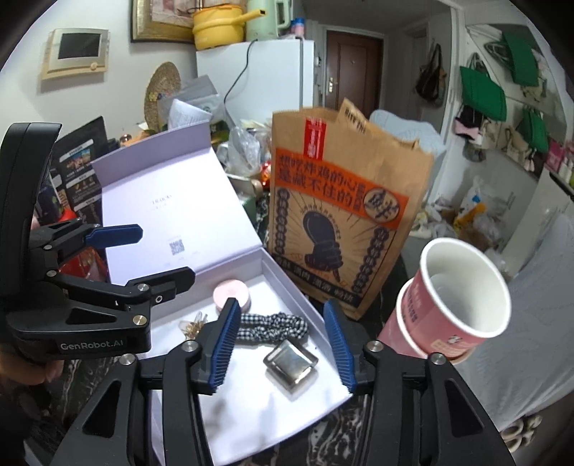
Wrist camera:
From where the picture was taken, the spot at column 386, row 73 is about 240.1 centimetres away.
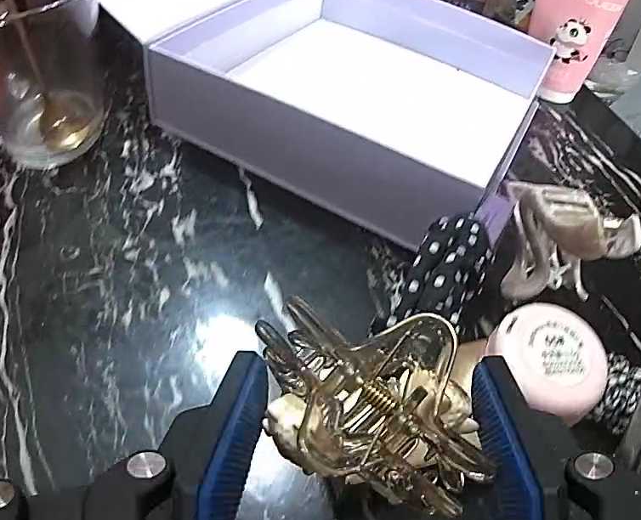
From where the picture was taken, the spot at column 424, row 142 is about 35.4 centimetres away.
